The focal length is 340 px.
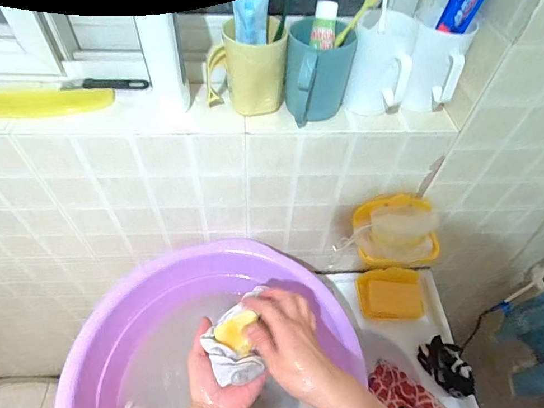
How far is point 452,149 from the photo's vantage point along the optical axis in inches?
19.92

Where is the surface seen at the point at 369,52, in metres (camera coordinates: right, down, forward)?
(0.122, -0.191, 0.435)

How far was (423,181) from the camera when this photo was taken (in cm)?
55.7

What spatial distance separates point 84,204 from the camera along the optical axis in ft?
1.79

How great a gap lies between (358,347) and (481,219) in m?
0.35

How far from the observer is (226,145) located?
46.9 cm

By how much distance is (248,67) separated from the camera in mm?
424

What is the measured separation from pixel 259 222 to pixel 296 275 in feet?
0.37

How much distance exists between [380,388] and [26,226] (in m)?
0.72

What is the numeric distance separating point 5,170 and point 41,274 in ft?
0.98

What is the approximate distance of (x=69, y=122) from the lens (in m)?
0.46

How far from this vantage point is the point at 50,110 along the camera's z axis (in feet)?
1.55

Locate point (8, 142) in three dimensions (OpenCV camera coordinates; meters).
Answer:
(-0.340, -0.079, 0.441)

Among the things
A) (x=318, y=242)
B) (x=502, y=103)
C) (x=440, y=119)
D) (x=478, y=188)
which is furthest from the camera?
(x=318, y=242)

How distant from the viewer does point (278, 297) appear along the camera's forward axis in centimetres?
46.0

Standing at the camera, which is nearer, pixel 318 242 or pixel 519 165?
pixel 519 165

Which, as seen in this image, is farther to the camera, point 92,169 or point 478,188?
point 478,188

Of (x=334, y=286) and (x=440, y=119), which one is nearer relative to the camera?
(x=440, y=119)

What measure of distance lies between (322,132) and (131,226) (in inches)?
14.30

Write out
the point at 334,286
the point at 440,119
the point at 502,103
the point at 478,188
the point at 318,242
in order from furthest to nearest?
the point at 334,286, the point at 318,242, the point at 478,188, the point at 440,119, the point at 502,103

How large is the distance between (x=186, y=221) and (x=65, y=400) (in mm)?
297

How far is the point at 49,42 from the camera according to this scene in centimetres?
46.6

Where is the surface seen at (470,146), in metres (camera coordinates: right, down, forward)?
(0.288, -0.083, 0.499)
